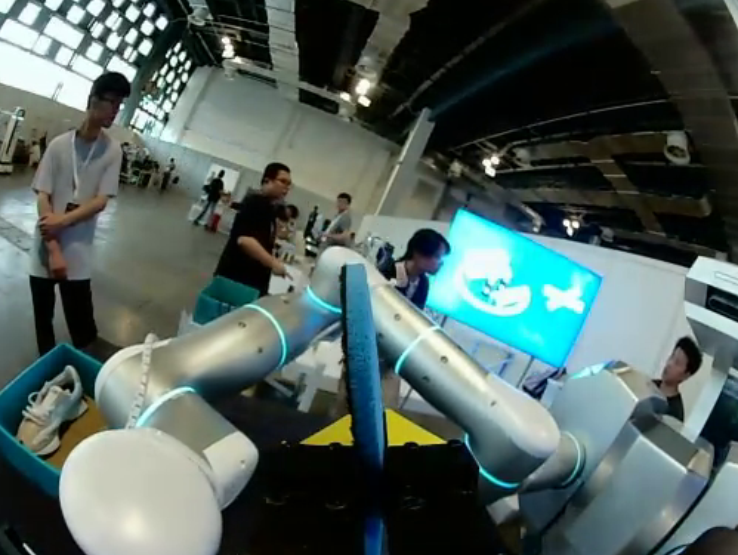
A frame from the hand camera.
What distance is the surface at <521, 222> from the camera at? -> 745.6 centimetres
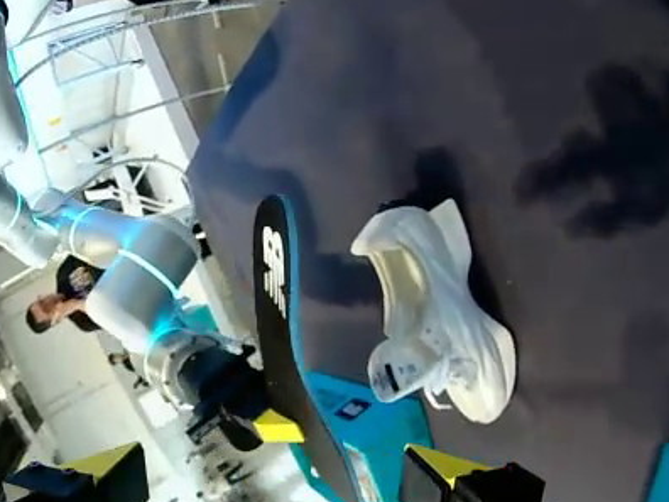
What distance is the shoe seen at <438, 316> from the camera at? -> 34.4 centimetres
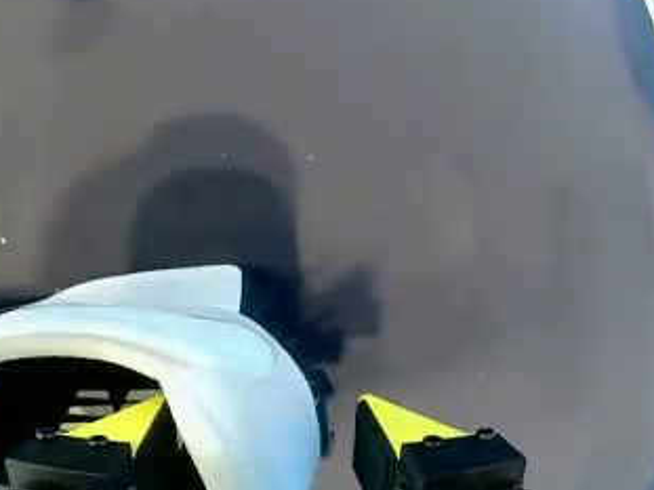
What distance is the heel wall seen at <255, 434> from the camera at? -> 8.1 centimetres
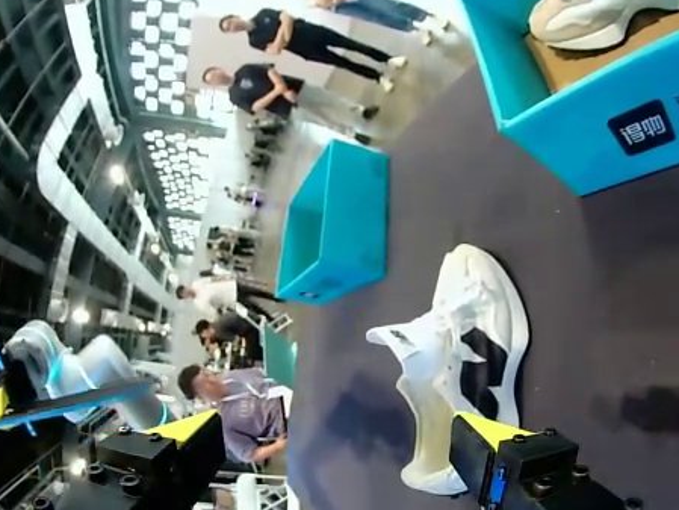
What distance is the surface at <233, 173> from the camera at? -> 690.2 centimetres
